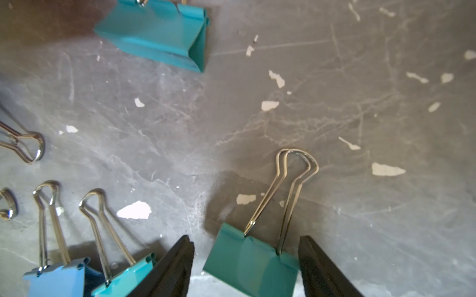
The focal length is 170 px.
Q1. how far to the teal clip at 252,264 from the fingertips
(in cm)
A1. 1.0 cm

